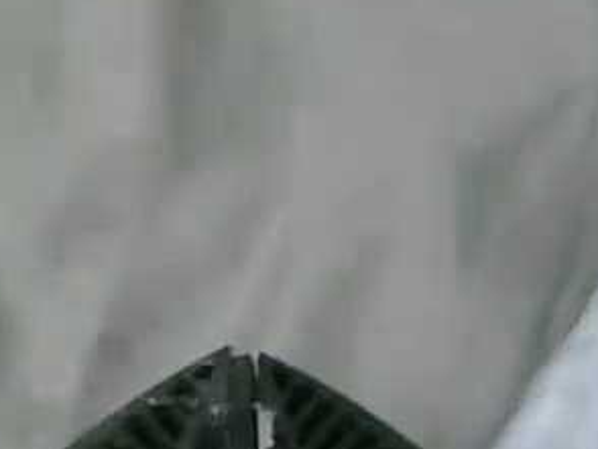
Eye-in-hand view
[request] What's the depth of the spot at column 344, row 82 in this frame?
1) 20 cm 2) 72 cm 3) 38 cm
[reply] 1
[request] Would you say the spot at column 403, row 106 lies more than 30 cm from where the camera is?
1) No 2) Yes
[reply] 1
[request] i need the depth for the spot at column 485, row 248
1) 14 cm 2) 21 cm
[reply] 2
